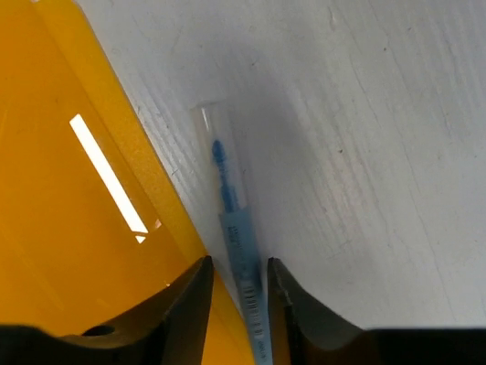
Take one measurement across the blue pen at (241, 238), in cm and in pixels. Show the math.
Actual size ≈ 1.1 cm
Edge pixels: (225, 243), (254, 236)
Size in pixels = √((254 - 225)² + (243 - 236)²) = 30 px
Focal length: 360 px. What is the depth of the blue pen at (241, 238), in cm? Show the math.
Depth = focal length · actual size / size in pixels = 360 · 1.1 / 30 = 13.2 cm
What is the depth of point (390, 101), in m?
0.127
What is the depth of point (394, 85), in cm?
12.5
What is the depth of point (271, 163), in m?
0.135
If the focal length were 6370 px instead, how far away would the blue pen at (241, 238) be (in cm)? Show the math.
Depth = focal length · actual size / size in pixels = 6370 · 1.1 / 30 = 233.6 cm
